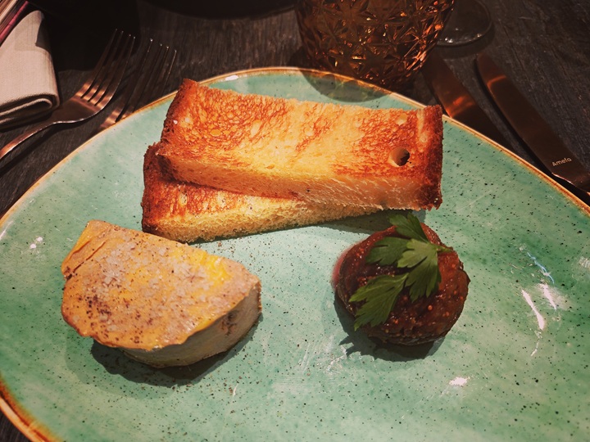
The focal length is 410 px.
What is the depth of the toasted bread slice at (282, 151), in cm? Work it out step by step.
Endpoints: (161, 131), (442, 162)
Real size ~ 12.0 cm
Apparent size = sqrt((442 - 161)**2 + (162 - 131)**2) = 283 px
Depth = focal length * real size / apparent size = 410 * 12.0 / 283 = 17.4 cm
